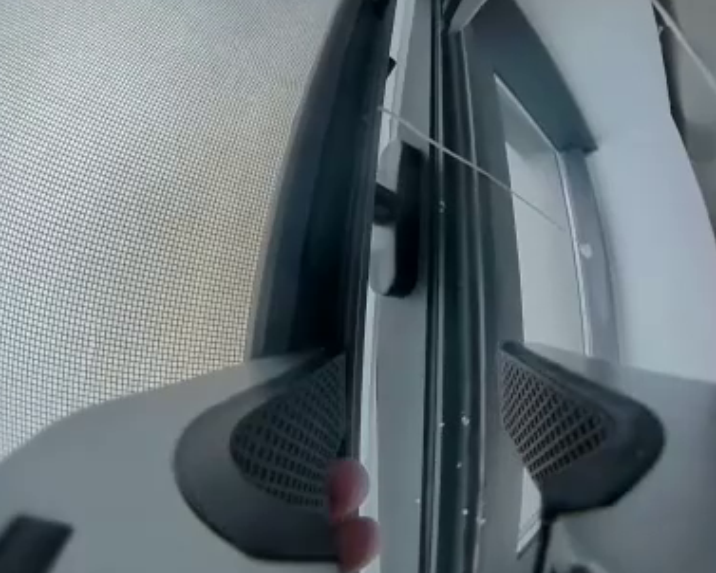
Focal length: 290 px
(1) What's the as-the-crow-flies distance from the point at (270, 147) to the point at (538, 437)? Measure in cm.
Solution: 20.7 cm
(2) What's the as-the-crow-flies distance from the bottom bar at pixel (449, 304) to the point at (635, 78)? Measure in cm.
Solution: 78.5 cm
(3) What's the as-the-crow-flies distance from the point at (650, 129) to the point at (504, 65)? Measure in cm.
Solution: 57.8 cm
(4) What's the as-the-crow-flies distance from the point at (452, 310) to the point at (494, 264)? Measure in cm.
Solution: 4.9 cm
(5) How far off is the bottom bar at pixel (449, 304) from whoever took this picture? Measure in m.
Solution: 0.179 m
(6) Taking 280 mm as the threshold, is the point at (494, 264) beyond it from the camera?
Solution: no
